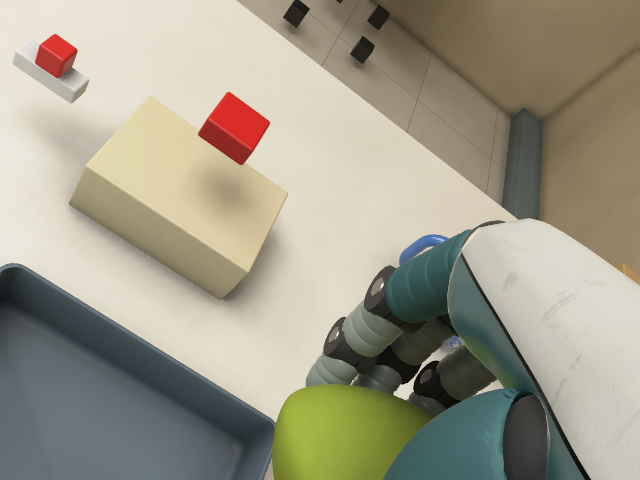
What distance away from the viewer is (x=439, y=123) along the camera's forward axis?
2374mm

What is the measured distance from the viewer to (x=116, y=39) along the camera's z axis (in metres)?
0.527

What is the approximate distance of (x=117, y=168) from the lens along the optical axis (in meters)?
0.400

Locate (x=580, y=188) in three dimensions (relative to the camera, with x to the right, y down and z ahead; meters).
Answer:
(0.944, -0.187, 2.154)

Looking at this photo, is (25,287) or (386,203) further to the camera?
(386,203)

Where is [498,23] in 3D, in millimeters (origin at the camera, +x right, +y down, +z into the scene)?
(743, -901, 2475)

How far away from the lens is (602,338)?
0.090m

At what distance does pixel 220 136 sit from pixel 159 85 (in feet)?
0.615

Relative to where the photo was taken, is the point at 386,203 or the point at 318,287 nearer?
the point at 318,287

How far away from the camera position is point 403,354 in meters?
0.198

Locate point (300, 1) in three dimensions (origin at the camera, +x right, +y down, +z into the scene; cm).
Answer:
(-6.8, -82.8, 206.5)

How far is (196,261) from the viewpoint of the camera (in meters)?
0.426

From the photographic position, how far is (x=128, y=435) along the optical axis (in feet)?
1.200

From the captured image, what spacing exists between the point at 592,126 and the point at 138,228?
2.305 meters

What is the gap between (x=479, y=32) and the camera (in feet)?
8.276

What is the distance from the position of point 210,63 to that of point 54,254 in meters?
0.266

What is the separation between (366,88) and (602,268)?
2.177m

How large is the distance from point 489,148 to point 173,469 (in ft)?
7.659

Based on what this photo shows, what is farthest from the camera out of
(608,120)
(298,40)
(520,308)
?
(608,120)

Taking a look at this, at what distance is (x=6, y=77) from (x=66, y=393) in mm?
247

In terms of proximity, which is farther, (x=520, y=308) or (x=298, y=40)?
(x=298, y=40)

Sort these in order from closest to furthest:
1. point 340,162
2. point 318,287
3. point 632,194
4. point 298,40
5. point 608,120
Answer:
point 318,287, point 340,162, point 632,194, point 298,40, point 608,120

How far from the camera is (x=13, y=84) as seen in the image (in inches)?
17.61
